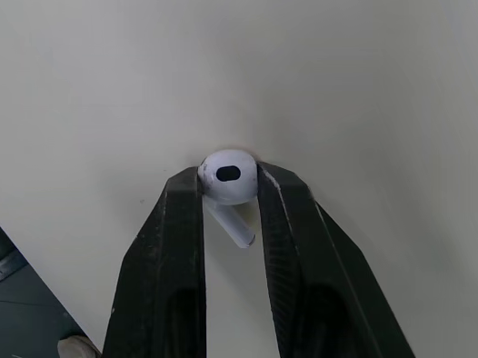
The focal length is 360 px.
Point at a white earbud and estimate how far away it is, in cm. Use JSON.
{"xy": [227, 174], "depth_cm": 9.2}
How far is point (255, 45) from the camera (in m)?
0.090
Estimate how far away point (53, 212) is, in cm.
11.4
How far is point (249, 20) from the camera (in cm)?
8.9
